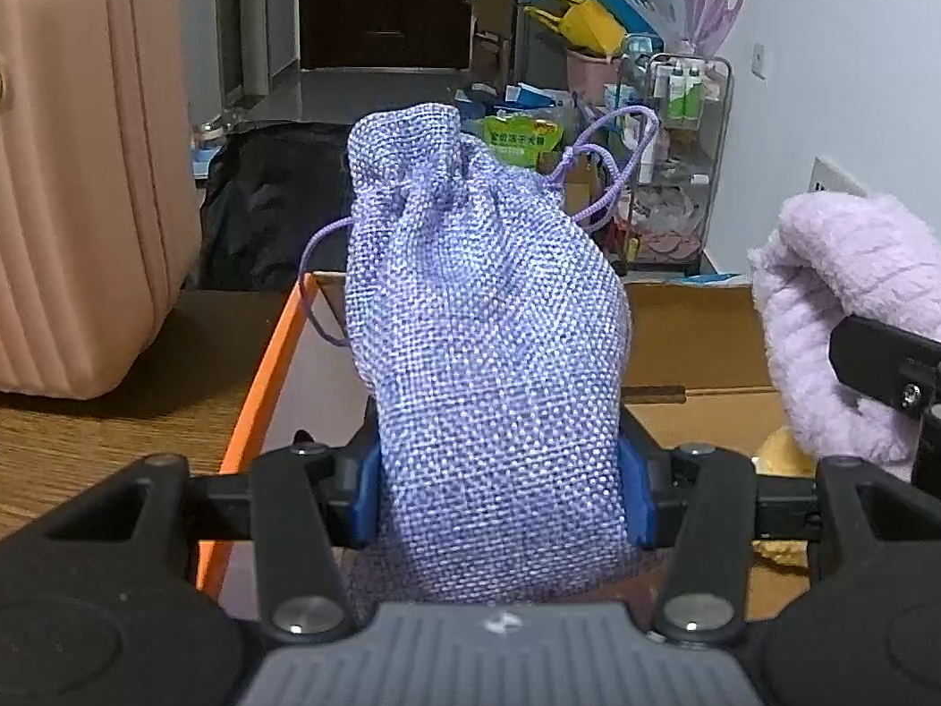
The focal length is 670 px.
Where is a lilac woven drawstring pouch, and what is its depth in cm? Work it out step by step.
Location: (487, 318)
Endpoints: (355, 359), (628, 345)
Size in pixels = √((628 − 355)² + (359 − 345)²) = 273 px
Physical size ≈ 5.7 cm
Depth = focal length × physical size / size in pixels = 670 × 5.7 / 273 = 14.0 cm
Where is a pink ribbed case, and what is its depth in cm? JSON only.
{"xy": [20, 245], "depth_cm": 23.7}
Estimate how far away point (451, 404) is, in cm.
12.1
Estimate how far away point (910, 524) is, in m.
0.078
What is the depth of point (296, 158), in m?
1.073
